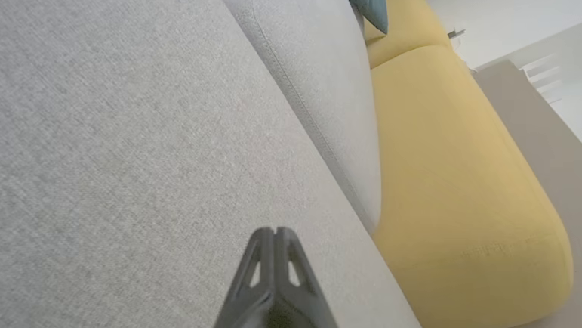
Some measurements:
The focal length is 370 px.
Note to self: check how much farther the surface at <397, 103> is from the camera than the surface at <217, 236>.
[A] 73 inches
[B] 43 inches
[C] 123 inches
B
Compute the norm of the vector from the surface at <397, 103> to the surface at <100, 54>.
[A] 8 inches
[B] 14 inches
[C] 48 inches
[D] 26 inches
C
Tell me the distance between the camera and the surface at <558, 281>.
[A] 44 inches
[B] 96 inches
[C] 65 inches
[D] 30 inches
D
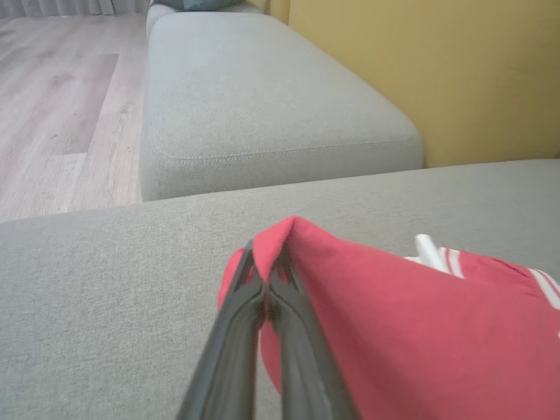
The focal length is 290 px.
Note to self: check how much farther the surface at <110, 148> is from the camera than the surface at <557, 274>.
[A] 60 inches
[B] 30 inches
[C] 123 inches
B
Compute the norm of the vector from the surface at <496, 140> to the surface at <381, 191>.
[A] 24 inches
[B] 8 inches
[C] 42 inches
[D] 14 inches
D
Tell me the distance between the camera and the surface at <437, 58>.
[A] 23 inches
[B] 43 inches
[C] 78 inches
A
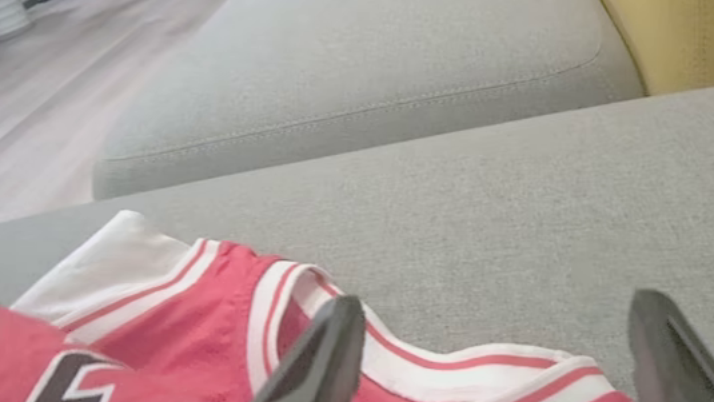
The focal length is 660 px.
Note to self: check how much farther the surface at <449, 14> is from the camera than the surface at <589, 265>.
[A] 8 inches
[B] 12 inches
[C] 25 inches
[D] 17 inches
D
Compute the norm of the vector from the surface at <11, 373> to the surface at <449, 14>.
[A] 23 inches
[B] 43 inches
A
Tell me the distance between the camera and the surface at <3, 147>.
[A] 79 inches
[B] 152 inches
A
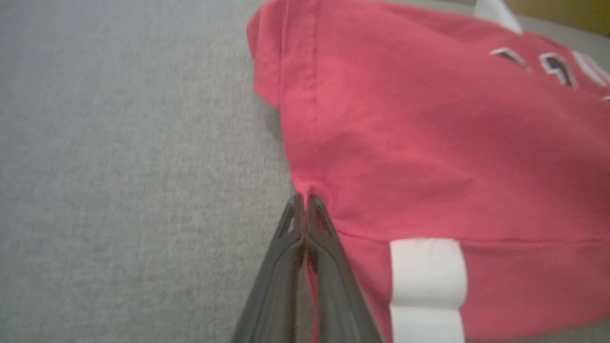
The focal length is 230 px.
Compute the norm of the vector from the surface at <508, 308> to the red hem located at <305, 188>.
4 inches
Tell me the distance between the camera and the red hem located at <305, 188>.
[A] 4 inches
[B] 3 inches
A
